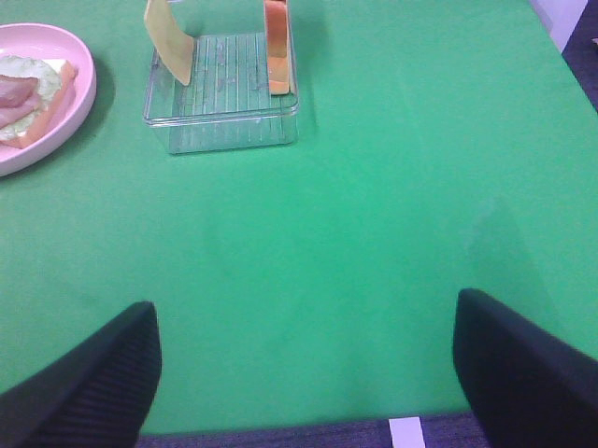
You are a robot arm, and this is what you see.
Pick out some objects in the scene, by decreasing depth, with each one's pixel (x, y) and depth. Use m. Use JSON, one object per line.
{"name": "pink plate", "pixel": [35, 40], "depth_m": 0.513}
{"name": "sandwich", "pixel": [32, 91], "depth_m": 0.450}

